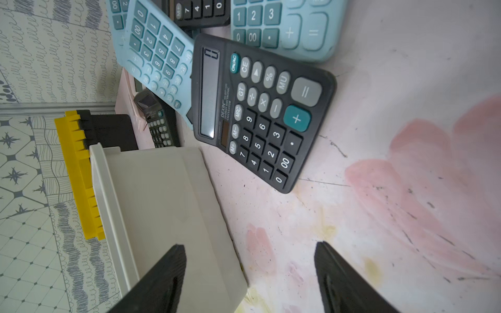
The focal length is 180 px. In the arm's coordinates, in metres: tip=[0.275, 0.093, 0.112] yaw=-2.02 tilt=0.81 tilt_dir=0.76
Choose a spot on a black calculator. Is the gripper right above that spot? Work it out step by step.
Black calculator: pixel (261, 97)
Where the gripper would land: (325, 193)
Gap right in the picture ≈ -0.054 m
Gap up in the picture ≈ 0.084 m
Picture right, in the arm's axes = (cos(yaw), sin(yaw)) = (cos(-2.02), sin(-2.02)) = (-0.434, -0.901)
Picture up, in the arm's axes = (-sin(yaw), cos(yaw)) = (0.901, -0.434)
Move = gap right · picture right + gap up · picture up = -0.054 · (-0.434, -0.901) + 0.084 · (0.901, -0.434) = (0.099, 0.012) m
Target = tip + move = (0.275, 0.093) + (0.099, 0.012) = (0.374, 0.105) m
Distance to move = √(0.099² + 0.012²) = 0.100 m
Lined up (within 0.02 m)? 0.100 ≥ 0.02, so no
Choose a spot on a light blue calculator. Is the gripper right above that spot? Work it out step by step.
Light blue calculator: pixel (294, 28)
Where the gripper would land: (325, 193)
Gap right in the picture ≈ -0.029 m
Gap up in the picture ≈ 0.134 m
Picture right, in the arm's axes = (cos(yaw), sin(yaw)) = (cos(-2.02), sin(-2.02)) = (-0.434, -0.901)
Picture up, in the arm's axes = (-sin(yaw), cos(yaw)) = (0.901, -0.434)
Move = gap right · picture right + gap up · picture up = -0.029 · (-0.434, -0.901) + 0.134 · (0.901, -0.434) = (0.133, -0.032) m
Target = tip + move = (0.275, 0.093) + (0.133, -0.032) = (0.408, 0.061) m
Distance to move = √(0.133² + (-0.032)²) = 0.137 m
Lined up (within 0.02 m)? 0.137 ≥ 0.02, so no
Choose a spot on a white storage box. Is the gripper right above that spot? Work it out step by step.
White storage box: pixel (159, 205)
Where the gripper would land: (325, 193)
Gap right in the picture ≈ -0.185 m
Gap up in the picture ≈ -0.047 m
Picture right, in the arm's axes = (cos(yaw), sin(yaw)) = (cos(-2.02), sin(-2.02)) = (-0.434, -0.901)
Picture up, in the arm's axes = (-sin(yaw), cos(yaw)) = (0.901, -0.434)
Move = gap right · picture right + gap up · picture up = -0.185 · (-0.434, -0.901) + (-0.047) · (0.901, -0.434) = (0.038, 0.187) m
Target = tip + move = (0.275, 0.093) + (0.038, 0.187) = (0.313, 0.280) m
Distance to move = √(0.038² + 0.187²) = 0.191 m
Lined up (within 0.02 m)? 0.191 ≥ 0.02, so no
